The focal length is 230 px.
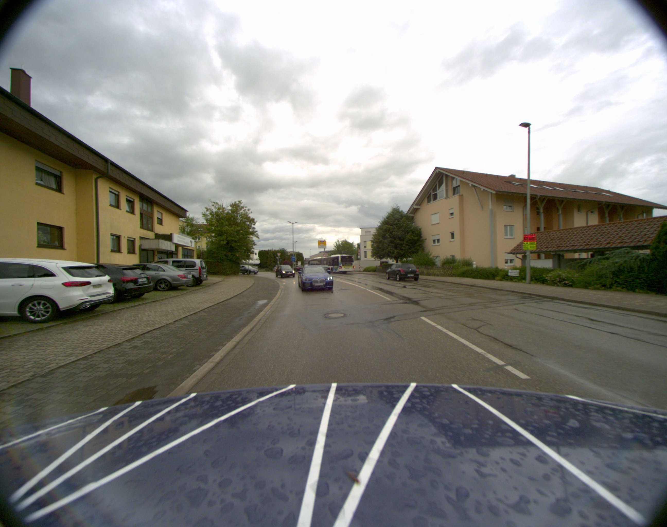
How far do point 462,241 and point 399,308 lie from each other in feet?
74.8

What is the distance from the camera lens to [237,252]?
32160 mm

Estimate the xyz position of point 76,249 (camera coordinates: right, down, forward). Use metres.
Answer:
(-13.82, -0.87, 12.53)

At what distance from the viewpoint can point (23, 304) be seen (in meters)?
5.59

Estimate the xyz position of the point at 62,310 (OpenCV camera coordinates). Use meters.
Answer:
(-6.79, 1.11, 5.83)

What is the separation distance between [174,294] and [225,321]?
7184 mm

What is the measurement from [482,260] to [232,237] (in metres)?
29.6

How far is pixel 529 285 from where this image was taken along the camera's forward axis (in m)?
12.6

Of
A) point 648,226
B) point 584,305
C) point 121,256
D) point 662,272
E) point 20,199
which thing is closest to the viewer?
point 584,305

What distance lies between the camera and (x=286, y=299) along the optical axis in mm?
11430

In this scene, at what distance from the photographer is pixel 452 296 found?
35.1 ft

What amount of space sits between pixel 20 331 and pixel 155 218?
16.7m

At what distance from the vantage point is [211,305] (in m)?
9.27

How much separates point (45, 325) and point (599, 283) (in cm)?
1911

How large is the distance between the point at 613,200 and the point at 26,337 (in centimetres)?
4641

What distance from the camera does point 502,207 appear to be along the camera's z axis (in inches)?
916

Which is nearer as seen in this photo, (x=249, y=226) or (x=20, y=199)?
(x=20, y=199)

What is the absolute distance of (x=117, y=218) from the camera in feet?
48.3

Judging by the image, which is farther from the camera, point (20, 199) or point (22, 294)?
point (20, 199)

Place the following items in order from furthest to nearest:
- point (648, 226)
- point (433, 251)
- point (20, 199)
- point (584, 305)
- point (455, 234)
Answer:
1. point (433, 251)
2. point (455, 234)
3. point (648, 226)
4. point (20, 199)
5. point (584, 305)

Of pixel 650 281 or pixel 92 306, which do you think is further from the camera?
pixel 650 281

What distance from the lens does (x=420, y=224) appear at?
109 feet

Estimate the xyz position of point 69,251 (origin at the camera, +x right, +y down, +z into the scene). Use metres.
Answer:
(-13.74, -0.74, 12.12)
